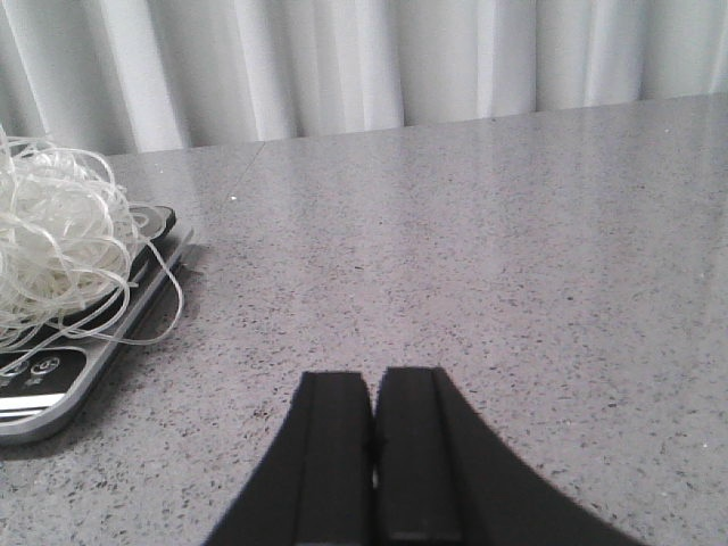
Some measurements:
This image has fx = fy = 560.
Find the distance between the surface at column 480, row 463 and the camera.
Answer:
approx. 0.08 metres
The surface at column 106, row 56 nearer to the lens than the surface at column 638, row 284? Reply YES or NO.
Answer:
NO
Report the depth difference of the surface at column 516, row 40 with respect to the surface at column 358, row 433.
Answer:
approx. 0.56 metres
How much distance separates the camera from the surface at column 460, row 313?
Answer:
approx. 0.30 metres
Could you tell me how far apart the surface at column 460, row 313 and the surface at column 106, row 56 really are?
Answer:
approx. 0.58 metres
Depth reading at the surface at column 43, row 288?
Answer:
approx. 0.28 metres
